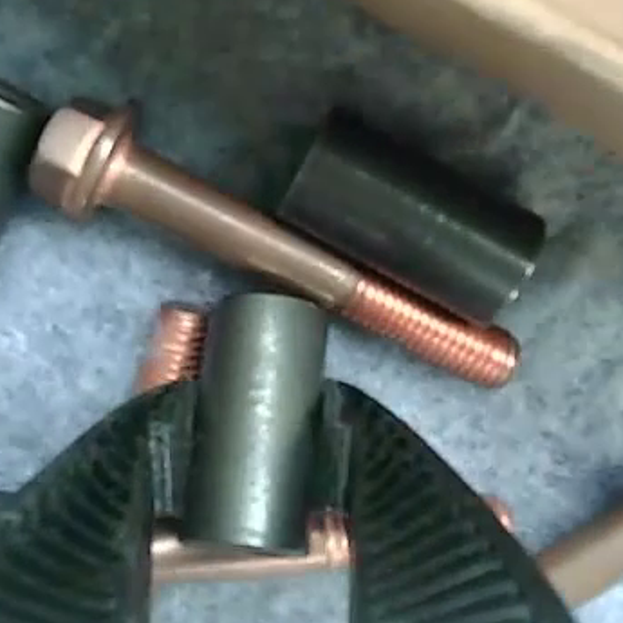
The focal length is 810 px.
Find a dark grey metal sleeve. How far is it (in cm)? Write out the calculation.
Pixel: (259, 403)
Opposite edges: (241, 546), (268, 295)
Size in the image = √((268 − 241)² + (546 − 295)²) = 252 px
Actual size ≈ 3.3 cm
Depth = focal length × actual size / size in the image = 810 × 3.3 / 252 = 10.6 cm
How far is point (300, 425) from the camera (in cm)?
11.1
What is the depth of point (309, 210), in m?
0.109
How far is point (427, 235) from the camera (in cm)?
10.8
